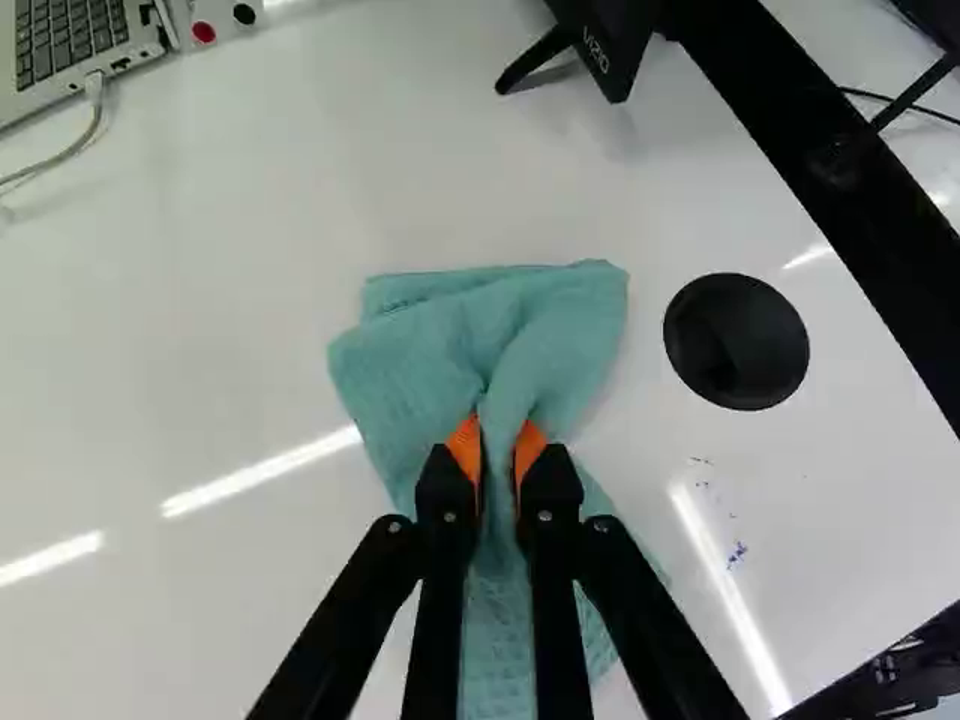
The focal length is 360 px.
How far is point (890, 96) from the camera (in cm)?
25.7
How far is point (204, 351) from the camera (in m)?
0.220
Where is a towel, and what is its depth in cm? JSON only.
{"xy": [450, 353], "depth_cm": 19.8}
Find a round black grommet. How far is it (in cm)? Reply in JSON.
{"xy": [737, 341], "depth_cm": 22.0}
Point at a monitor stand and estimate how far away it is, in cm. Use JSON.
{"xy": [587, 53], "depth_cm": 21.5}
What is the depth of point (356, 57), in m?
0.276
